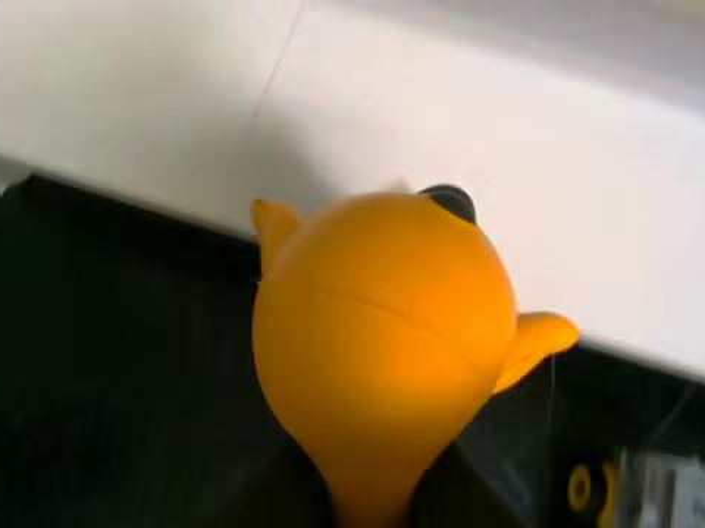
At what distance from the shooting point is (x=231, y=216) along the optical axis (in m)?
0.22

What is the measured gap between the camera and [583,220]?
22.7 cm

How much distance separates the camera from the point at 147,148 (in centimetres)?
22.7

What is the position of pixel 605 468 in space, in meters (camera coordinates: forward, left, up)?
(0.261, -0.139, -0.112)

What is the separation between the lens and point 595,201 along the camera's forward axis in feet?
0.75

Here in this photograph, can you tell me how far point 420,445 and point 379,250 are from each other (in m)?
0.03

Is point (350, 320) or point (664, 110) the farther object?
point (664, 110)

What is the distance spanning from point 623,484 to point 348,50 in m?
0.27

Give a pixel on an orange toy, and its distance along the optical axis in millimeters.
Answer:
(385, 338), 67 millimeters

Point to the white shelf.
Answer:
(576, 191)

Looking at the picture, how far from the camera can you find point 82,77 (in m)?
0.24

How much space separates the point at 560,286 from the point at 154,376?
0.762 ft

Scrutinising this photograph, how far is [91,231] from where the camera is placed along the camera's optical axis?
0.31 metres

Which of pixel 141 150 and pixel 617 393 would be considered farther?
pixel 617 393

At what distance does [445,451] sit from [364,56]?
220 millimetres

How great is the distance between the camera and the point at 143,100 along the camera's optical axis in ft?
0.77

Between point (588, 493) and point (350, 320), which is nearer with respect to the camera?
point (350, 320)

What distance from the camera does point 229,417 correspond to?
0.922 ft

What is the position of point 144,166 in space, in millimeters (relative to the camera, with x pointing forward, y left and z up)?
(224, 99, 47)
